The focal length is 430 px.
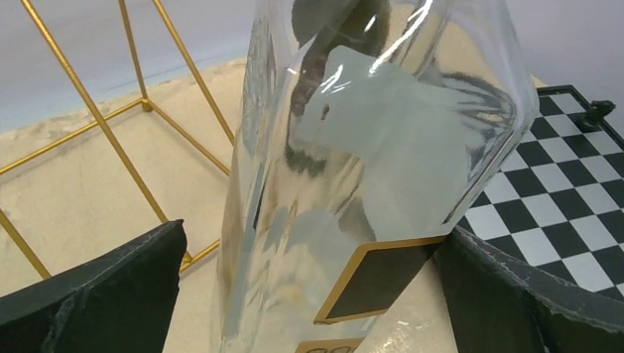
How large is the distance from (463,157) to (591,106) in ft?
1.70

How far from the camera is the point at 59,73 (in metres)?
0.47

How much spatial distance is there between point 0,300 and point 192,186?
1.118 ft

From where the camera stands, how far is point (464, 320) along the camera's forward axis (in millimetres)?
117

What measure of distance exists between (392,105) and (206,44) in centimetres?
51.6

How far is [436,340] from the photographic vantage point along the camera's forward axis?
35.2cm

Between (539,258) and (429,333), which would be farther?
(539,258)

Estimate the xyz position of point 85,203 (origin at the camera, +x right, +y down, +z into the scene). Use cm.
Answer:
(-20.6, 2.5, 39.9)

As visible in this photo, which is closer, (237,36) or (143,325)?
(143,325)

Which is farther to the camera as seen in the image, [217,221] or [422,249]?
[217,221]

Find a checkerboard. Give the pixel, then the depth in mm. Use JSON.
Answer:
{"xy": [599, 218], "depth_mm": 425}

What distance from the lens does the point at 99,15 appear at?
457mm

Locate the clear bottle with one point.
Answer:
(371,149)

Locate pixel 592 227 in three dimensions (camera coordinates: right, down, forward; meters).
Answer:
(0.284, 0.052, 0.417)

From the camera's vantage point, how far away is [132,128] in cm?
46.3

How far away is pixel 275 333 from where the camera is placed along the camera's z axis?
16.4cm

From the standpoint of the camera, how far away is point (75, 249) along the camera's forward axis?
14.62 inches

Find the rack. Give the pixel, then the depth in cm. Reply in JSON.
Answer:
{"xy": [70, 69], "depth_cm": 30.8}

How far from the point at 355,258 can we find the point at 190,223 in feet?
0.98

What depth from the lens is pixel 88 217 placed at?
391mm
